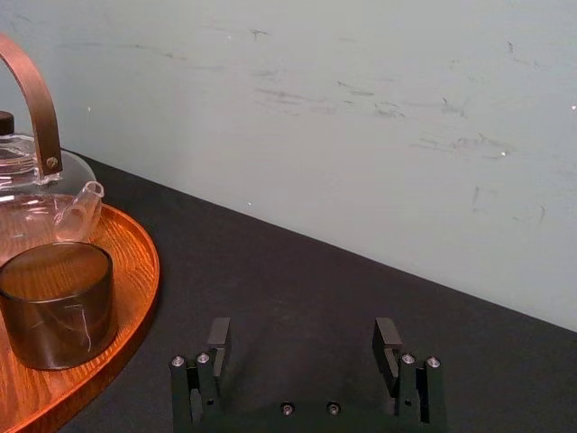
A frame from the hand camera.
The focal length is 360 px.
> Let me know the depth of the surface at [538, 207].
0.340 m
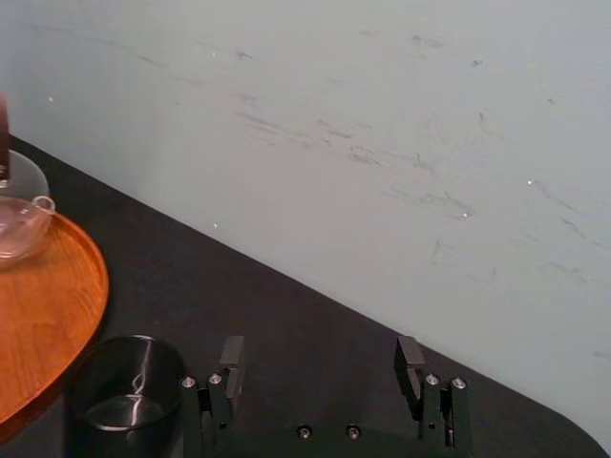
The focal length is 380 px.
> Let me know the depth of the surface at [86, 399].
0.239 m
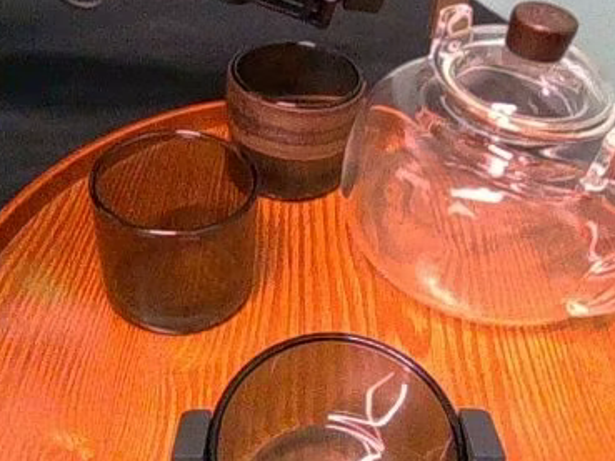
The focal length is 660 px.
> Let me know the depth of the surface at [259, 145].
0.325 m
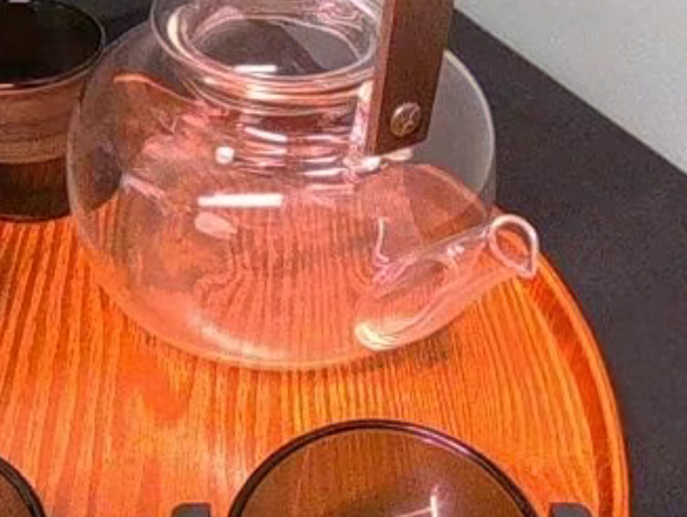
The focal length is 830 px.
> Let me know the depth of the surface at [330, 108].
0.227 m
